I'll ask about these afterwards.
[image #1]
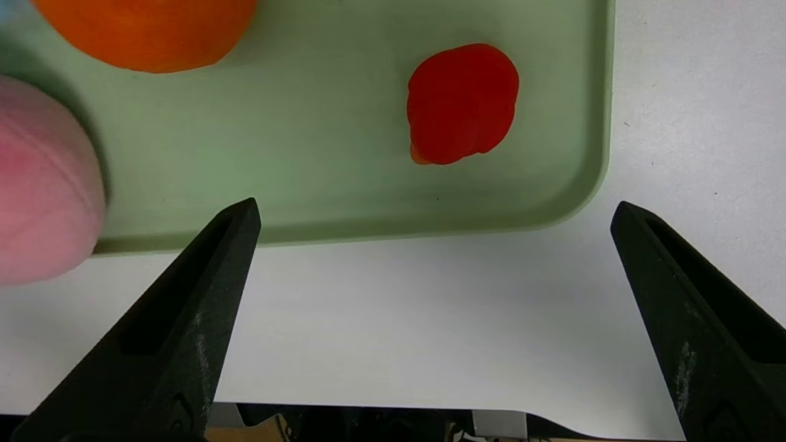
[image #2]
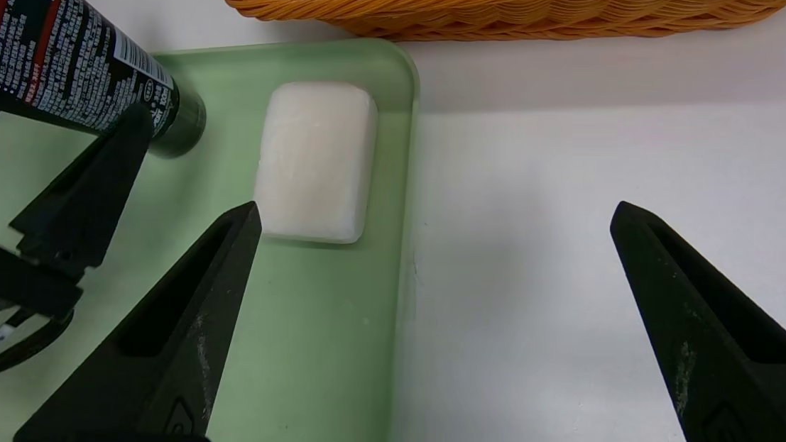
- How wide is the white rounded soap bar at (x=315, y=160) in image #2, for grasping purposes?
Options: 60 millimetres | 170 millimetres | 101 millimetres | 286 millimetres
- 60 millimetres
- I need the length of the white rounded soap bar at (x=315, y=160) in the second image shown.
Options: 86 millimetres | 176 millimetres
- 86 millimetres
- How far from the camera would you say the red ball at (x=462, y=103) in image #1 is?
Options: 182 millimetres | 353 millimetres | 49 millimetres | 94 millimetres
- 182 millimetres
